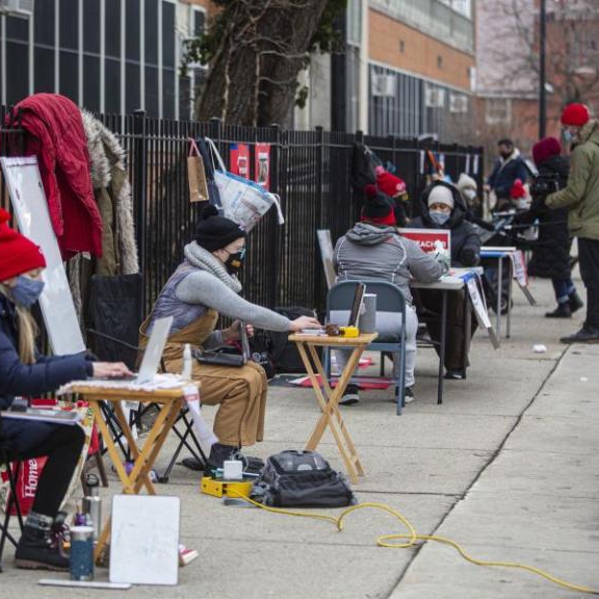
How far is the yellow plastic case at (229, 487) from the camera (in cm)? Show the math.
Edge pixels: (200, 485), (251, 490)
Physical span ≈ 26.8 cm
Apparent span = √((251 − 200)² + (490 − 485)²) = 51 px
Focal length ≈ 1520 px
Distance = focal length × physical span ÷ apparent span = 1520 × 26.8 ÷ 51 = 798.7 cm
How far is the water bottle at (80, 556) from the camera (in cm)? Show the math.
Edge pixels: (81, 525), (81, 580)
Physical span ≈ 22.2 cm
Apparent span = 580 − 525 = 55 px
Distance = focal length × physical span ÷ apparent span = 1520 × 22.2 ÷ 55 = 613.5 cm
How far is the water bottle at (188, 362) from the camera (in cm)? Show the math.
Edge pixels: (189, 344), (186, 379)
Physical span ≈ 15.4 cm
Apparent span = √((189 − 186)² + (379 − 344)²) = 35 px
Distance = focal length × physical span ÷ apparent span = 1520 × 15.4 ÷ 35 = 668.8 cm
